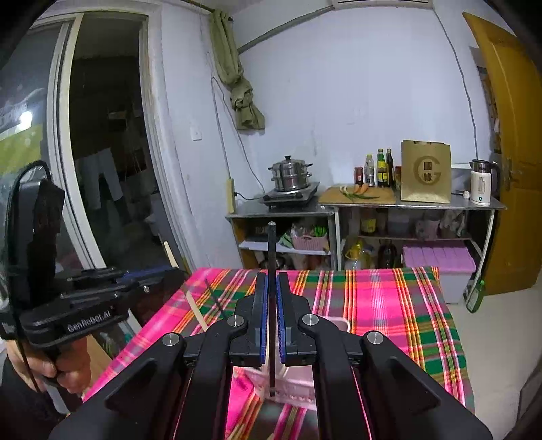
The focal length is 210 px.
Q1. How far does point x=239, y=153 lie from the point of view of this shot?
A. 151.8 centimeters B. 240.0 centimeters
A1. A. 151.8 centimeters

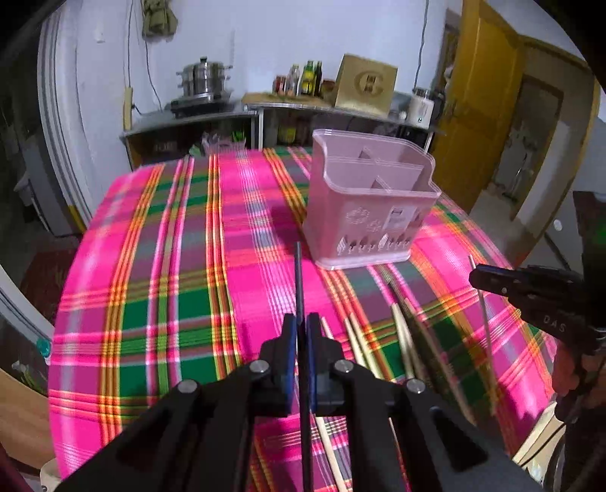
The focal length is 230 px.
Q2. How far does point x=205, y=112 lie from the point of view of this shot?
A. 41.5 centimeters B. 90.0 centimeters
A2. B. 90.0 centimeters

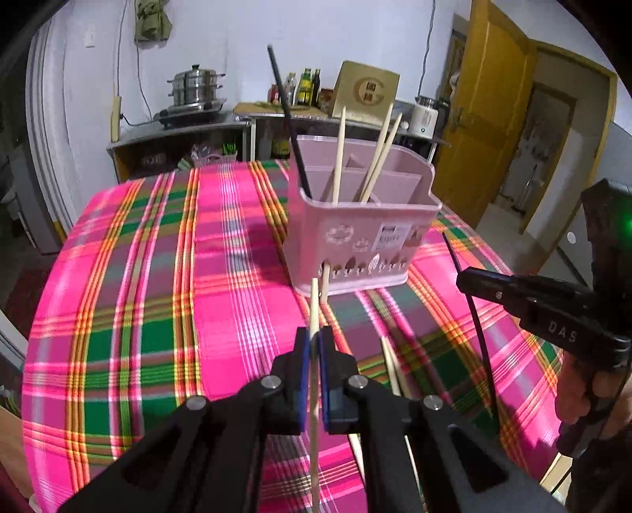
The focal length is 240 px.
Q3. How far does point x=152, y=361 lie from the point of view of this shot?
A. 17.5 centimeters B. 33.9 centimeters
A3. A. 17.5 centimeters

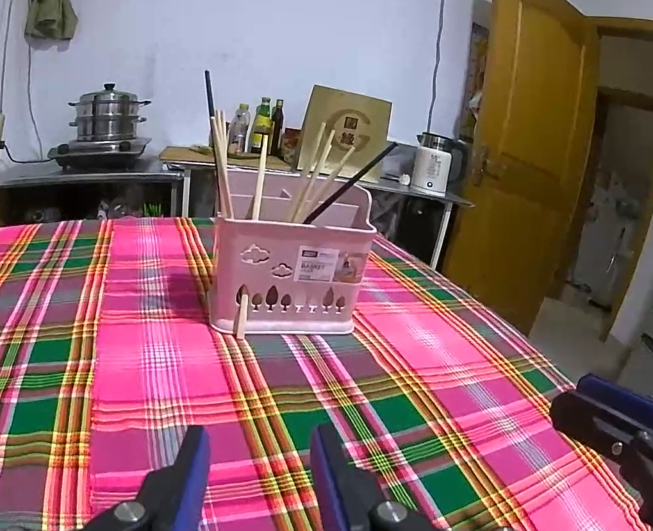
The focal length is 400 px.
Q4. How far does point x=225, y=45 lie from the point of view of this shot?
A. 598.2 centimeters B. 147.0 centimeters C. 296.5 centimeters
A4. B. 147.0 centimeters

